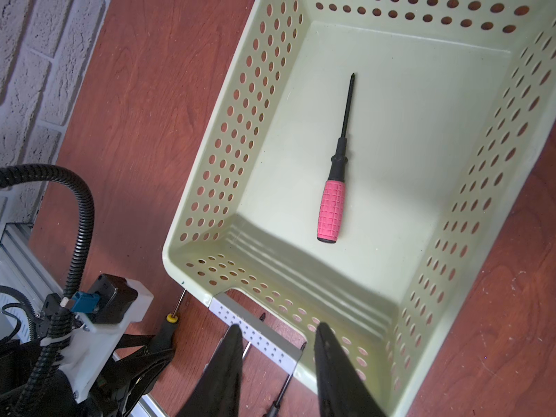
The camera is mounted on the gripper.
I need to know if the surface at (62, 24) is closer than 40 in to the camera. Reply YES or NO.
YES
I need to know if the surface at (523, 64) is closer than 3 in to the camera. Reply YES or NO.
NO
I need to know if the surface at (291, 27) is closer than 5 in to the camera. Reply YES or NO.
NO
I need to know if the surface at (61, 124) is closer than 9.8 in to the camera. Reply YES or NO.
NO
